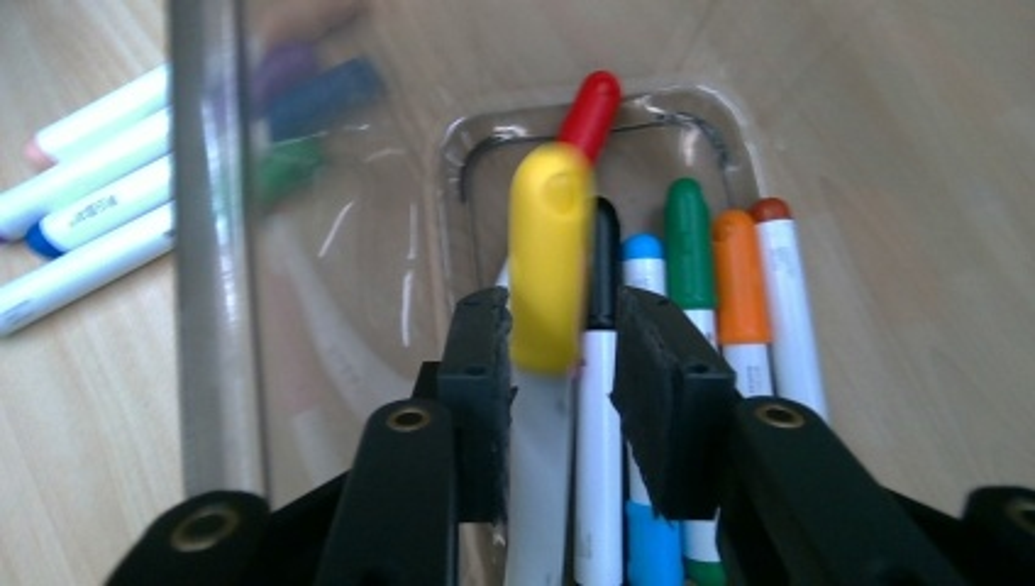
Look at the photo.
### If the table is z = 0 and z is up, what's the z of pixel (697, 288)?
Its height is 21 millimeters.

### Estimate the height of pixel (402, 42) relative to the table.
It's 0 millimeters up.

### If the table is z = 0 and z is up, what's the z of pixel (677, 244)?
It's 20 millimeters up.

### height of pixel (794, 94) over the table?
It's 0 millimeters up.

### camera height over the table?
The camera is at 194 millimeters.

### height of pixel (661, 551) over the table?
It's 18 millimeters up.

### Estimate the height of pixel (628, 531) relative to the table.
Its height is 16 millimeters.

